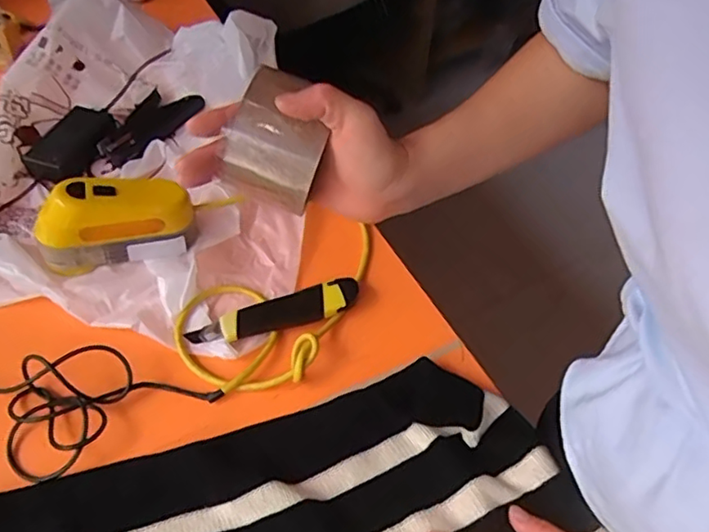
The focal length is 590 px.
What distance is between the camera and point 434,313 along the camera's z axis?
0.598 m

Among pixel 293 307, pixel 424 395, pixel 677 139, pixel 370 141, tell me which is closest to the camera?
pixel 677 139

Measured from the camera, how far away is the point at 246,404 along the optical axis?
54.4 centimetres

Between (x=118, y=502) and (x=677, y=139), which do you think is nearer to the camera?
(x=677, y=139)

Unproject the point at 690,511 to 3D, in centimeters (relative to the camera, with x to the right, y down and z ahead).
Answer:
(20.3, 14.9, 36.8)

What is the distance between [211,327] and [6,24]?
2.191 feet

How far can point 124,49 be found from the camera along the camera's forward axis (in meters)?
0.838

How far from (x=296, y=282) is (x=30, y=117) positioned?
0.433m

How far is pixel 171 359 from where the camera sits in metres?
0.564

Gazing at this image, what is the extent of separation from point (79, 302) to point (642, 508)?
51.2 centimetres

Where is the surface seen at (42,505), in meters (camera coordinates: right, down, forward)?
(-0.250, 0.191, 0.464)

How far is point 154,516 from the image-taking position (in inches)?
18.29

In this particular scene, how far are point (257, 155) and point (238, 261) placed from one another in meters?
0.281

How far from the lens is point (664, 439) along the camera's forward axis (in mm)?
384

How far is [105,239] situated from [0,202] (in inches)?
6.58

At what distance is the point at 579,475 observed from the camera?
46.5 cm

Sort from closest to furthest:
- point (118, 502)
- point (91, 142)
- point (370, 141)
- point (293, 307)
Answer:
1. point (370, 141)
2. point (118, 502)
3. point (293, 307)
4. point (91, 142)

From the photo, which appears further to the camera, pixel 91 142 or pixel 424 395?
pixel 91 142

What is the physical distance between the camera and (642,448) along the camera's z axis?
1.294ft

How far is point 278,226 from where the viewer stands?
0.674 metres

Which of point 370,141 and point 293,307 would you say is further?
point 293,307

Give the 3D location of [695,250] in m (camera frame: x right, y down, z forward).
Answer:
(0.151, -0.007, 0.270)

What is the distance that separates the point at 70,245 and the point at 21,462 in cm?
20.7
